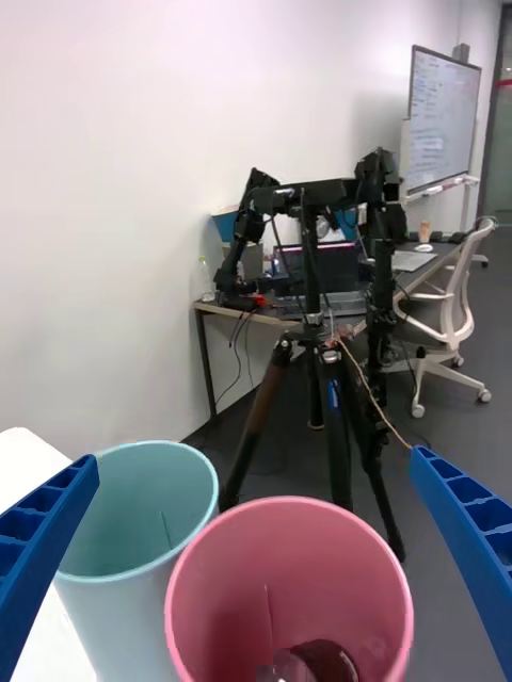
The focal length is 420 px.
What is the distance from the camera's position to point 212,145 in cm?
186.1

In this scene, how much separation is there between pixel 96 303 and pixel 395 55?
297.0 centimetres

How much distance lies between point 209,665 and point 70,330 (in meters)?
1.382

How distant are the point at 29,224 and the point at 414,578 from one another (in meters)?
1.692

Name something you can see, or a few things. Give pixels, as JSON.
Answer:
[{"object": "PET bottle", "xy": [315, 663]}]

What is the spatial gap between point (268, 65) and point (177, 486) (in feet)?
7.224

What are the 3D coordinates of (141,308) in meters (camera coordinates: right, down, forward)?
(-0.462, -0.150, 1.740)

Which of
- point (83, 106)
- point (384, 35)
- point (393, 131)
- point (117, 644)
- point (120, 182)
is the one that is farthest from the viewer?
point (393, 131)

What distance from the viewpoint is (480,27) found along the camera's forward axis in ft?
14.513

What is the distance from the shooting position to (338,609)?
0.365m

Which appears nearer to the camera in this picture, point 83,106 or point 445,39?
point 83,106

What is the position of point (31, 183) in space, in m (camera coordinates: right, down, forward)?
(-0.706, -0.514, 1.321)

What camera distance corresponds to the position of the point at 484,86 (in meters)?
4.984

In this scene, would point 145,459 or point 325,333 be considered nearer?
point 145,459

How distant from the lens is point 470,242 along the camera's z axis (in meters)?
1.840

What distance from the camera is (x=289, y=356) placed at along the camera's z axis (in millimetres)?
879

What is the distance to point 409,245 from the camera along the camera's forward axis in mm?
2547

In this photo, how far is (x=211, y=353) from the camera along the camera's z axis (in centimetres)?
211.6
